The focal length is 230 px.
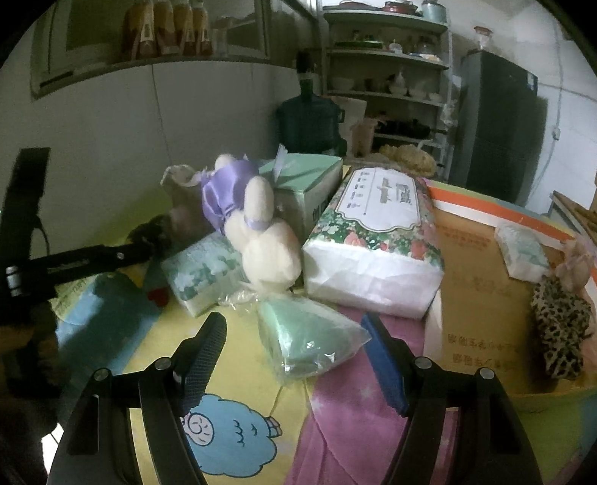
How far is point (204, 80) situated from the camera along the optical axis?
1.474 ft

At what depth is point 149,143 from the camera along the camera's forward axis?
360 mm

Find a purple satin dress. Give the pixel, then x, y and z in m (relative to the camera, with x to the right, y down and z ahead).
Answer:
(227, 188), at (-0.046, -0.035, 0.143)

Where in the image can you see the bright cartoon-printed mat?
(240, 442)

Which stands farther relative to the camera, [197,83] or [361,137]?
[361,137]

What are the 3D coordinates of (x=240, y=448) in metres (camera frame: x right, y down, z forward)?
(-0.030, 0.108, 0.084)

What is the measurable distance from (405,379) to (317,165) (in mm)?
173

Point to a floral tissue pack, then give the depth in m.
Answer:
[376, 238], 0.124 m

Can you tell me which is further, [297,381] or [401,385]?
[297,381]

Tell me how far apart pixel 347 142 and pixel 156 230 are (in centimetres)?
120.5

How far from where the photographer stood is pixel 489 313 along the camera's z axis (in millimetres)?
130

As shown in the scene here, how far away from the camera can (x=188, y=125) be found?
0.453m

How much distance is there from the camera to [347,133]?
3.808 ft

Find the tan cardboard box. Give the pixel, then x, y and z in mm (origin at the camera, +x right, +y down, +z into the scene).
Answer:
(482, 298), at (151, 44, 142)

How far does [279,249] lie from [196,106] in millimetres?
526

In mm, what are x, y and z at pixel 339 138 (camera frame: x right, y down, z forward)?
(176, -451, 930)

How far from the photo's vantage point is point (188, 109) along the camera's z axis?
1.428 ft

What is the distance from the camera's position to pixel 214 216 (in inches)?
6.03

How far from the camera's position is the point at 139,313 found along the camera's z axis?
157 mm

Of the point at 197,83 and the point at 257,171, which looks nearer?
the point at 257,171

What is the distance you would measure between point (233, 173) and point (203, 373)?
11.6 cm
